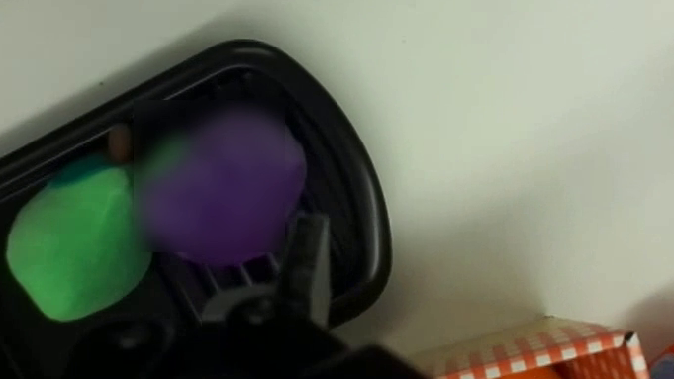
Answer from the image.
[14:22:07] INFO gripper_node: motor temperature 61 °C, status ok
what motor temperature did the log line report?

the log line reported a motor temperature of 61 °C.

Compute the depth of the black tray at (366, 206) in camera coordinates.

35.6cm.

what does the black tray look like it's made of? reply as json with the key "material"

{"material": "plastic"}

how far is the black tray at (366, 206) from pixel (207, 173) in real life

7.9cm.

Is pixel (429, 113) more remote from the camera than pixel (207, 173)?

Yes.

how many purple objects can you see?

just one

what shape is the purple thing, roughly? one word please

round

